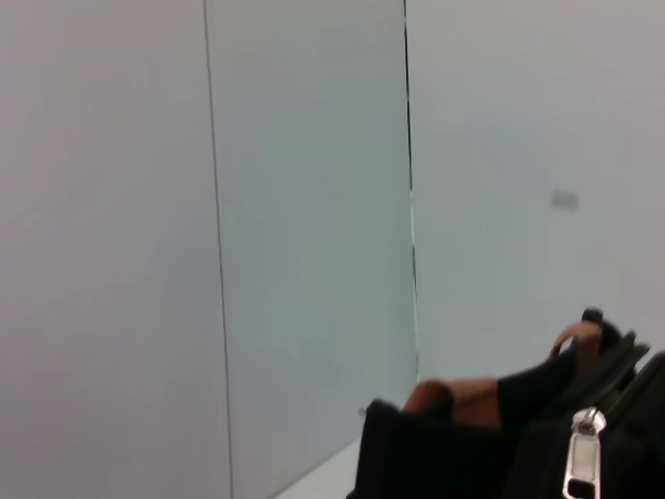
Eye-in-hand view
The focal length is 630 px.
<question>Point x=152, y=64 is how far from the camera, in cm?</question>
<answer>approx. 48.4 centimetres</answer>
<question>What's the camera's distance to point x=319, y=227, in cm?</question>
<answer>approx. 68.3 centimetres</answer>
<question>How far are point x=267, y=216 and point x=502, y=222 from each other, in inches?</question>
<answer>approx. 13.9 inches</answer>
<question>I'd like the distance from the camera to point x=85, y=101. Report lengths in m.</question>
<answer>approx. 0.438 metres</answer>
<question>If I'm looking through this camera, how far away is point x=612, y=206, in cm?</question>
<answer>approx. 76.1 centimetres</answer>
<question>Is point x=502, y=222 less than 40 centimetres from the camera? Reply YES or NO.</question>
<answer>NO</answer>
